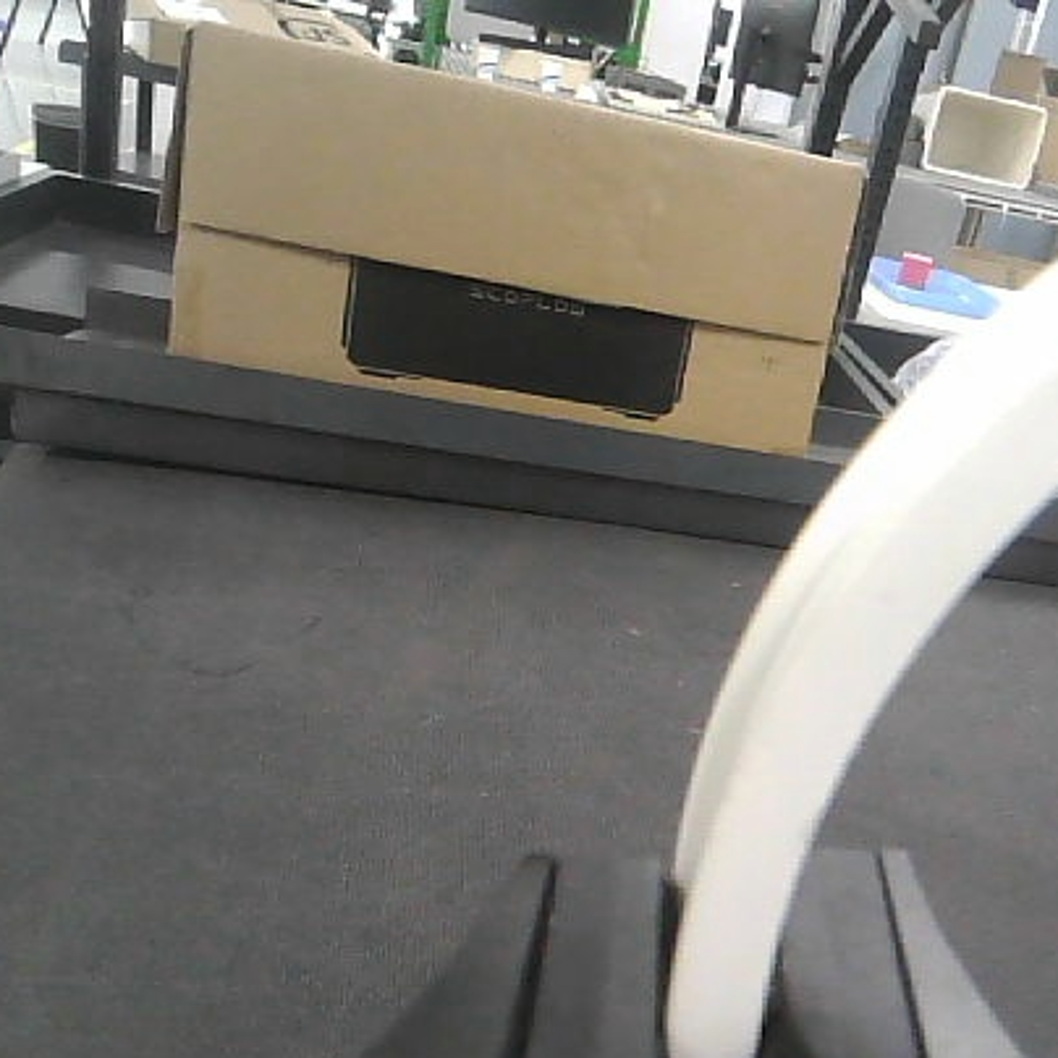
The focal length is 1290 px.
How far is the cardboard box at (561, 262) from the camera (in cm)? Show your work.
Actual span ~ 45.2 cm
Endpoints: (173, 185), (831, 316)
Span in pixels = sqrt((831 - 173)**2 + (316 - 185)**2) = 671 px
Distance from the camera = focal length * actual span / span in pixels = 1290 * 45.2 / 671 = 86.9 cm
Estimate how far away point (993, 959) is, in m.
0.606
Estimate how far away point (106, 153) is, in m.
1.642
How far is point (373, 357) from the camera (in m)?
0.899
